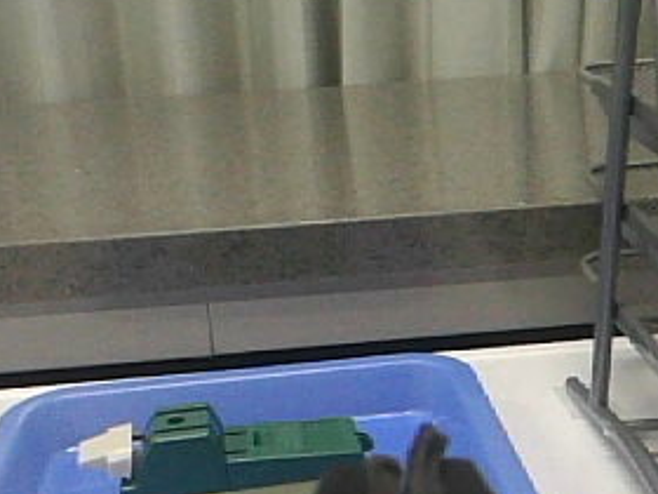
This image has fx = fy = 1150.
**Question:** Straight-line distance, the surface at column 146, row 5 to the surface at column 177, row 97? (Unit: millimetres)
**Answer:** About 109 millimetres.

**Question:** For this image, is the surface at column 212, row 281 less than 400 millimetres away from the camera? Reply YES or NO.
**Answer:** NO.

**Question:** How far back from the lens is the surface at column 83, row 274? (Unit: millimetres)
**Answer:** About 769 millimetres.

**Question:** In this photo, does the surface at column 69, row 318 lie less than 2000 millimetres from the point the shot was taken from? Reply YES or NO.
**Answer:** YES.

